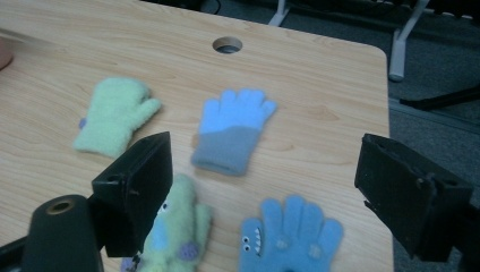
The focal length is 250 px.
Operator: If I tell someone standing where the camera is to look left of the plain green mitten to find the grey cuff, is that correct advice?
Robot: no
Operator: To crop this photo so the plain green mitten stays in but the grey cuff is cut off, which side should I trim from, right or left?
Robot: right
